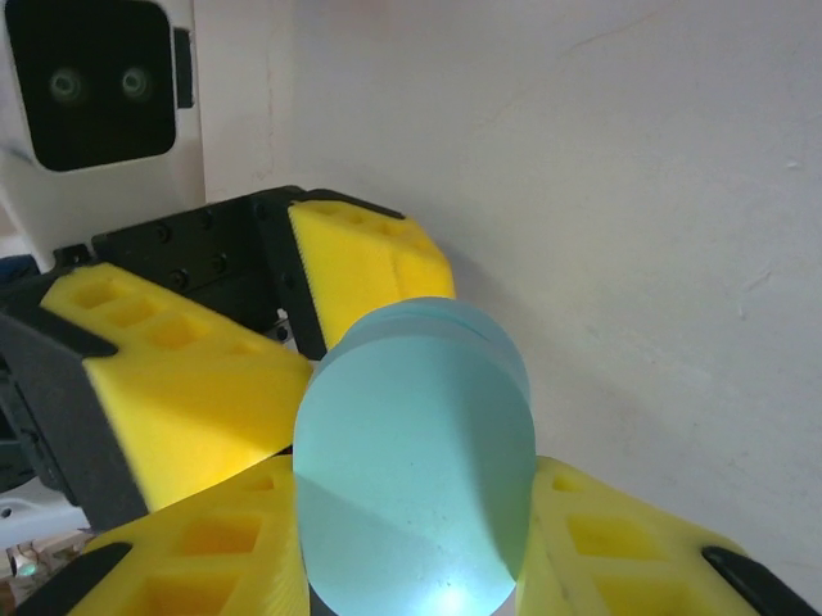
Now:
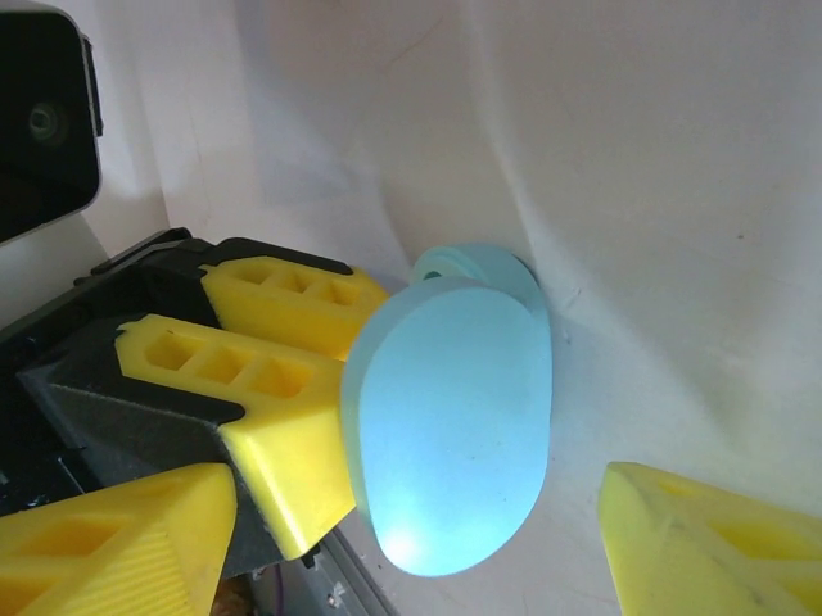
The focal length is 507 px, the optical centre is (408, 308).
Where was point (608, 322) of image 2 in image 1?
[795, 303]
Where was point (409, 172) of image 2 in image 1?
[573, 151]
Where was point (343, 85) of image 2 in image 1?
[504, 61]
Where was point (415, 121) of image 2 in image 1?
[594, 104]
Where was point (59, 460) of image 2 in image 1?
moved
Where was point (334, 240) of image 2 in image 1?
[451, 209]
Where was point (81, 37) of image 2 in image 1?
moved
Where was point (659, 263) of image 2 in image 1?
out of view
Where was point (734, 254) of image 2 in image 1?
out of view
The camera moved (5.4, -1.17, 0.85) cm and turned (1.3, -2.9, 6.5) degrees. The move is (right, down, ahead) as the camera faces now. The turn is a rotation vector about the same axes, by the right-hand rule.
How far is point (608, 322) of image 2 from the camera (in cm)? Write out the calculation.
In image 1: (795, 303)
Lens distortion: small
Corrected for the turn = (795, 303) rotated by (-1.3, 2.9, -6.5) degrees = (834, 267)
Parallax in x = 834 - 608 = 226 px
Pixels from centre = 834 - 408 = 426 px
Depth = (focal length × move right - pixels from centre × move ahead) / parallax = (507 × 5.4 - 426 × 0.85) / 226 = (2737.8 - 362.1) / 226 = 2375.7 / 226 = 10.5 cm
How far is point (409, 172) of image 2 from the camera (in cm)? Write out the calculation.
In image 1: (573, 151)
Lens distortion: small
Corrected for the turn = (573, 151) rotated by (-1.3, 2.9, -6.5) degrees = (582, 142)
Parallax in x = 582 - 409 = 173 px
Pixels from centre = 582 - 408 = 174 px
Depth = (focal length × move right - pixels from centre × move ahead) / parallax = (507 × 5.4 - 174 × 0.85) / 173 = (2737.8 - 147.9) / 173 = 2589.9 / 173 = 15.0 cm
